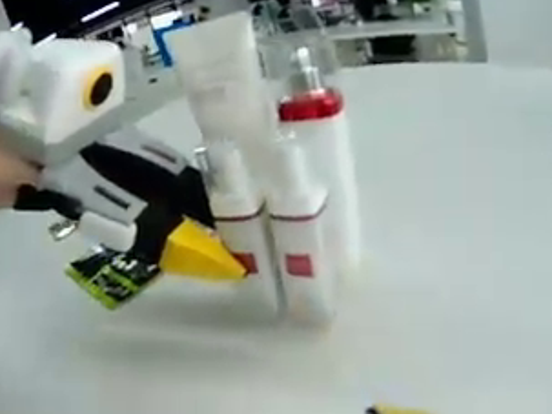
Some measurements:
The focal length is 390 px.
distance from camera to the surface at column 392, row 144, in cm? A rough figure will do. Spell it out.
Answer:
Forty-eight centimetres.
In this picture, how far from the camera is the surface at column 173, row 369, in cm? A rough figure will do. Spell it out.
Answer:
Twenty-two centimetres.
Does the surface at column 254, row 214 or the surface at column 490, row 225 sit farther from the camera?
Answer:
The surface at column 490, row 225.
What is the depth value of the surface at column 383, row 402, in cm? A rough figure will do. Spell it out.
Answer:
Eighteen centimetres.
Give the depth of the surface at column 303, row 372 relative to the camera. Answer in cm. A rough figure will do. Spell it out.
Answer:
Twenty centimetres.
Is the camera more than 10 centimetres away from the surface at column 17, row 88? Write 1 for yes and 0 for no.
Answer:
1
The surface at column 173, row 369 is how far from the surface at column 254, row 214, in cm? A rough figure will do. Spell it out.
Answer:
Eleven centimetres.
